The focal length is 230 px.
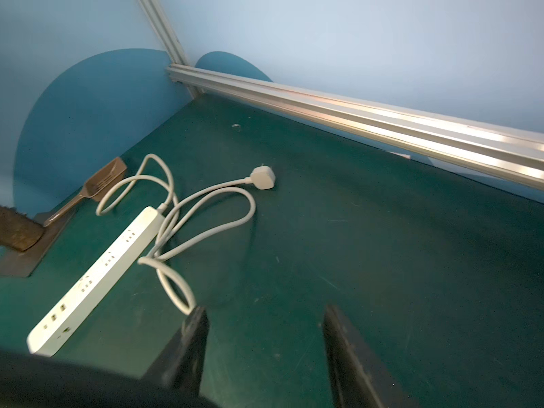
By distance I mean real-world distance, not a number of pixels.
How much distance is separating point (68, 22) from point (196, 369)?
0.717 meters

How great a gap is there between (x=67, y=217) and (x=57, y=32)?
383mm

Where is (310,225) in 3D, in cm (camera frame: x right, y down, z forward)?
(5.3, 2.7, 31.7)

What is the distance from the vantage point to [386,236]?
11.04 inches

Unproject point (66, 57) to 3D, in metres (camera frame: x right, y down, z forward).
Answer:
(-0.475, -0.314, 0.488)

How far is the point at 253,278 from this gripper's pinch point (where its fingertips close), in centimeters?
20.4

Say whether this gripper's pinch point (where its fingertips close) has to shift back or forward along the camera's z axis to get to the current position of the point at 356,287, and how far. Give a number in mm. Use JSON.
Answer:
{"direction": "forward", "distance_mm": 161}

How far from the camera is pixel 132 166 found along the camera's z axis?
56.1 centimetres

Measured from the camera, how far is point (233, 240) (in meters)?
0.340

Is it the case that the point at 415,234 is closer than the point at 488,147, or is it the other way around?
the point at 488,147

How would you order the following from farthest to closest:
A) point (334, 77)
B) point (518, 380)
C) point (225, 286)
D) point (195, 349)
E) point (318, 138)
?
point (318, 138) → point (334, 77) → point (225, 286) → point (518, 380) → point (195, 349)

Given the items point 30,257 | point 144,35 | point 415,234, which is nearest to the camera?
point 415,234

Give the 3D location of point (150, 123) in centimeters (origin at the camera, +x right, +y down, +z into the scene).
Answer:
(-36.4, -22.3, 65.3)

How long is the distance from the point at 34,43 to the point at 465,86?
0.770 m

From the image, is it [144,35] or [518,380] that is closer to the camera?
[518,380]

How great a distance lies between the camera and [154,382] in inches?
2.48

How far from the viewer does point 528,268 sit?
0.228 meters

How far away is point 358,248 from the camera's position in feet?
0.923

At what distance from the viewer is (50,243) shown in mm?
467

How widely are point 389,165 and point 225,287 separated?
0.279m

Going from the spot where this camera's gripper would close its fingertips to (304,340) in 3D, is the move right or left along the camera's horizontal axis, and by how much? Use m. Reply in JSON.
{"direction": "right", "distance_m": 0.037}

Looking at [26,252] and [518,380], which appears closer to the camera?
[518,380]

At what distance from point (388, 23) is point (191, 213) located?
0.366 metres

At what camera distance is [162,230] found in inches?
14.80

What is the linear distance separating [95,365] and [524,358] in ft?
1.444

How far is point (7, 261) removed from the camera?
0.474 m

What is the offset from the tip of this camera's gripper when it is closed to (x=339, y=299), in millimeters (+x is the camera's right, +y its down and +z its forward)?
(76, 49, 158)
